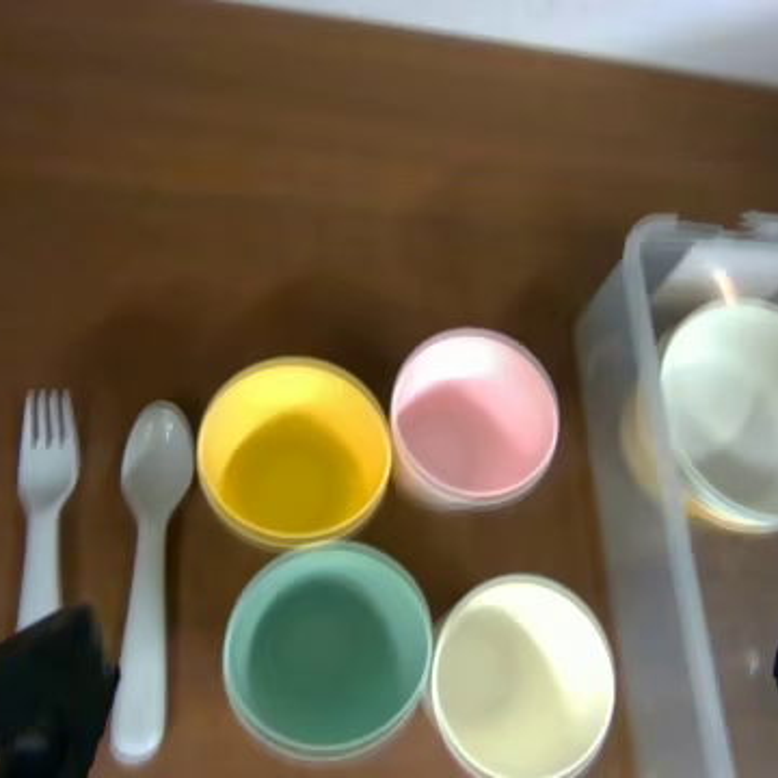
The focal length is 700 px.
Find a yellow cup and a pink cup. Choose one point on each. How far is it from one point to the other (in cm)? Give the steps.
Yellow cup: at (292, 446), depth ≈ 35.2 cm
Pink cup: at (476, 407), depth ≈ 35.4 cm
Difference across the image ≈ 9.4 cm
Depth difference = 35.4 - 35.2 = 0.2 cm
Total distance = sqrt(difference across the image^2 + depth difference^2) = sqrt(9.4^2 + 0.2^2) = 9.4 cm
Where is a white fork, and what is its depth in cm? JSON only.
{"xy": [48, 461], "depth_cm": 33.9}
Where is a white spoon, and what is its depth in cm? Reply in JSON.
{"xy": [158, 454], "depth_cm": 34.9}
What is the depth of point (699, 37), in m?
0.508
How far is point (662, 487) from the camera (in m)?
0.305
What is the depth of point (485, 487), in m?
0.326
